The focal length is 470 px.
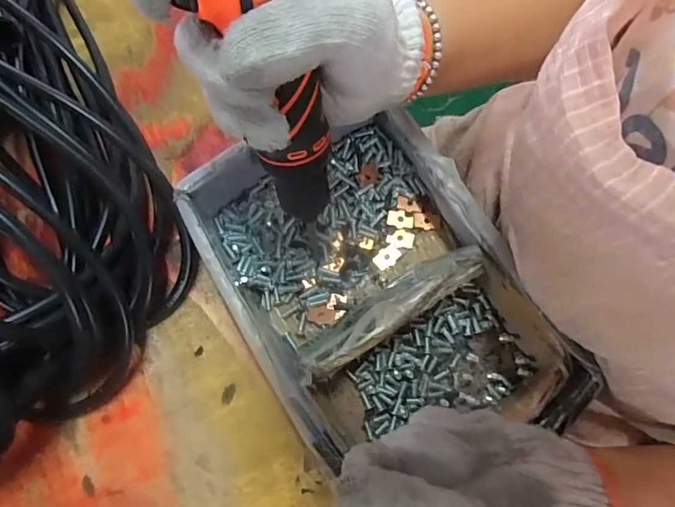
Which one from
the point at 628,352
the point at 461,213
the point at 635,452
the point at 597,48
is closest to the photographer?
the point at 597,48

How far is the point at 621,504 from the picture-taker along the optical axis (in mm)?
237

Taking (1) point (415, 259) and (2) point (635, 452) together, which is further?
(1) point (415, 259)

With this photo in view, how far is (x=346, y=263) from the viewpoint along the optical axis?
1.166 feet

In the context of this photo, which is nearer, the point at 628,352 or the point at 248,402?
the point at 628,352

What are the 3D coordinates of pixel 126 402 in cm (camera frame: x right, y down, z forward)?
(-15.1, 10.6, 33.6)

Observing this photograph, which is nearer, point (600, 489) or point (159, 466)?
point (600, 489)

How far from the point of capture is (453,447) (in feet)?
0.756

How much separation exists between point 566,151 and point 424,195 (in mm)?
191

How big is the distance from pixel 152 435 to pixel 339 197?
0.216 metres

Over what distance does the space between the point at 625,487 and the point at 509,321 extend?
0.122 m

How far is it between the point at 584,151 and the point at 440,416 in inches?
5.98

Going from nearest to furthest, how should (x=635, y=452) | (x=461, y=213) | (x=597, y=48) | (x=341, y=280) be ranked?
(x=597, y=48), (x=635, y=452), (x=461, y=213), (x=341, y=280)

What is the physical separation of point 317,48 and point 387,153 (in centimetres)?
19.8

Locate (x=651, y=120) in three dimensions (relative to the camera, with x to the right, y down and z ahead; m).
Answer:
(0.125, -0.053, 0.188)

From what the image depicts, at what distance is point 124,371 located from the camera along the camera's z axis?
0.339 metres

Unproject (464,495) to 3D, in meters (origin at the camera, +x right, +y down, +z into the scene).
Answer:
(0.058, 0.109, 0.214)

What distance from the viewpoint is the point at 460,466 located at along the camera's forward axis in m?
0.223

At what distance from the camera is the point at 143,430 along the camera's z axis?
333 mm

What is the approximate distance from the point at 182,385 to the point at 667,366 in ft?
0.956

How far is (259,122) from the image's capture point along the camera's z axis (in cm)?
20.4

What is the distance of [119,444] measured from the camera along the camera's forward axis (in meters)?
0.331

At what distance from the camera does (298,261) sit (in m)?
0.351
